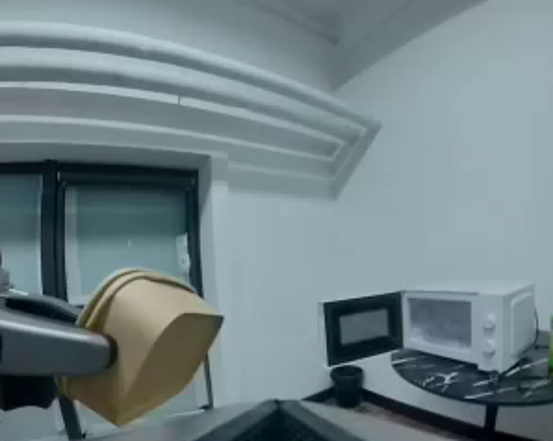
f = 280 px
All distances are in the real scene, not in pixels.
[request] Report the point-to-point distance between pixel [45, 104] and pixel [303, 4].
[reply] 7.0 feet
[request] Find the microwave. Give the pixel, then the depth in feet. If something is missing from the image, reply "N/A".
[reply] [479, 327], 2.3 feet
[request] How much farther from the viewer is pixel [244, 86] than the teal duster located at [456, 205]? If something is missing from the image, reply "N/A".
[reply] N/A
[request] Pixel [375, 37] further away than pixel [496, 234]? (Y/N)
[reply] Y
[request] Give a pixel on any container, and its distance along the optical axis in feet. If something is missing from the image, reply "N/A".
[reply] [145, 345], 0.5 feet
